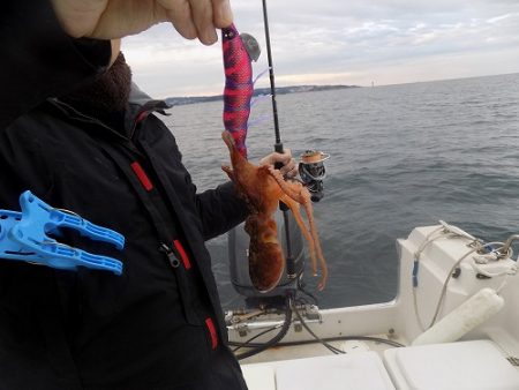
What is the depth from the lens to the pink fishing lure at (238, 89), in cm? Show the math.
Edge pixels: (241, 33), (244, 155)
Real size parallel to the image plane ≈ 12.2 cm
Apparent size = sqrt((244 - 241)^2 + (155 - 33)^2) = 122 px
Focal length ≈ 390 px
Depth = focal length * real size / apparent size = 390 * 12.2 / 122 = 39.0 cm
